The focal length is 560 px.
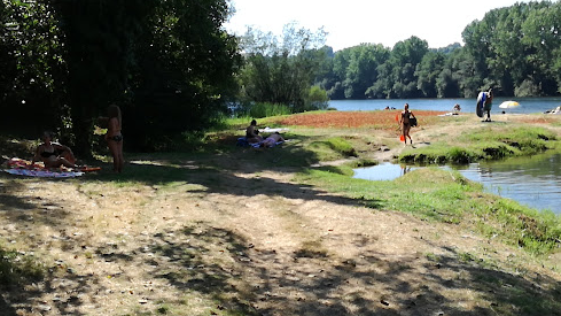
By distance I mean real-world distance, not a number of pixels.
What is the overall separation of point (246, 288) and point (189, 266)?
1102 mm

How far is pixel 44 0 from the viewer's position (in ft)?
56.8

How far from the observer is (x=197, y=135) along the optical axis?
29142mm

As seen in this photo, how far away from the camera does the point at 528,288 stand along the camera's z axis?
817 cm

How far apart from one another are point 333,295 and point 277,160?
52.7ft

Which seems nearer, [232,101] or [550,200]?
[550,200]

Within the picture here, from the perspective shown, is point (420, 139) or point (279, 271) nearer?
point (279, 271)

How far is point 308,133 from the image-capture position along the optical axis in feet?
110

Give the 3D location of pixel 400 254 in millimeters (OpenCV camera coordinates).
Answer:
(2010, 1607, 9208)

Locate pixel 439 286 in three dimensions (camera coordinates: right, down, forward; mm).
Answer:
(2237, 1803, 7727)

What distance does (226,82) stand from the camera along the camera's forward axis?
28.8m

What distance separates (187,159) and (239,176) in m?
4.68

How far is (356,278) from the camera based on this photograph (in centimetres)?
800

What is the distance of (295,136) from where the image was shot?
31739 millimetres

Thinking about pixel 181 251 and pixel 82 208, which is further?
pixel 82 208

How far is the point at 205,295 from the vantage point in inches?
277

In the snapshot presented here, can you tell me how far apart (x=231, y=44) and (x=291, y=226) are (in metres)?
18.8

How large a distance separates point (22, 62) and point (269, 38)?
43.6m

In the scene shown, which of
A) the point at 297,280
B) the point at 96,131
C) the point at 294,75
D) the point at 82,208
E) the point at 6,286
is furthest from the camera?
the point at 294,75

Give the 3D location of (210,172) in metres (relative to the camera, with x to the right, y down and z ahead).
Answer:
(-2.20, 0.47, 17.59)

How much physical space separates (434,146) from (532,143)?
6.89 m

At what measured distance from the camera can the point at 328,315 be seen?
6720 millimetres

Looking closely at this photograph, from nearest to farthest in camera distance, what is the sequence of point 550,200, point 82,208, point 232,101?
1. point 82,208
2. point 550,200
3. point 232,101
